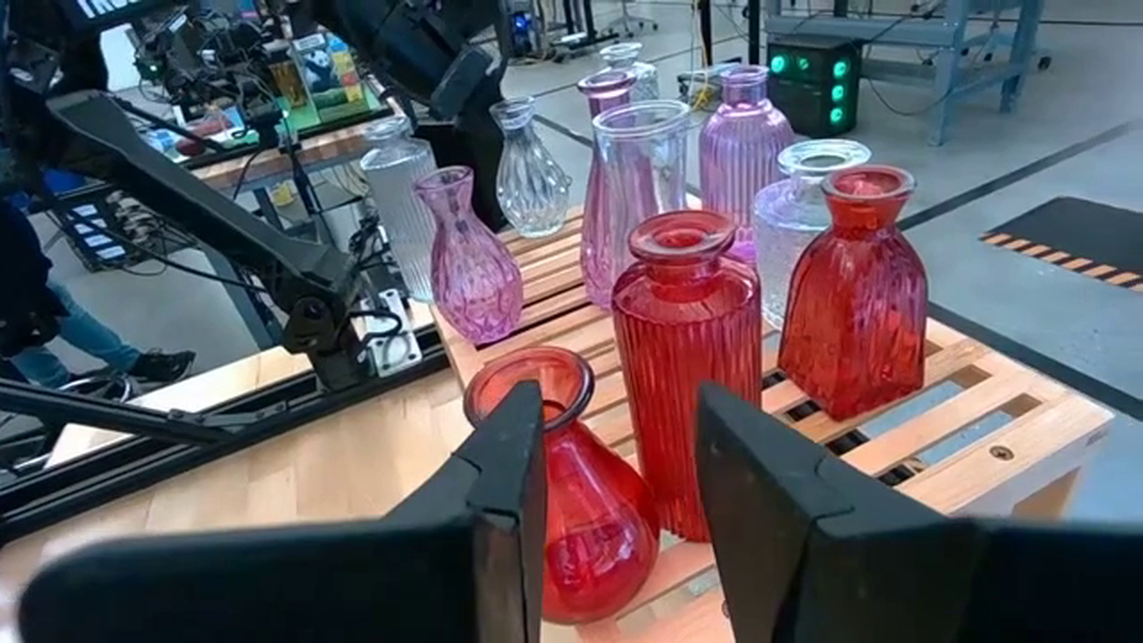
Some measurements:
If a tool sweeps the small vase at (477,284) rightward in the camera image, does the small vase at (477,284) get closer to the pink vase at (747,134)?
Yes
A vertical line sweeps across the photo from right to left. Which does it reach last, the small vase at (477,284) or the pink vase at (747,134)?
The small vase
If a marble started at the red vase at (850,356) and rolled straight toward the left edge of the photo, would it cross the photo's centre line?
Yes
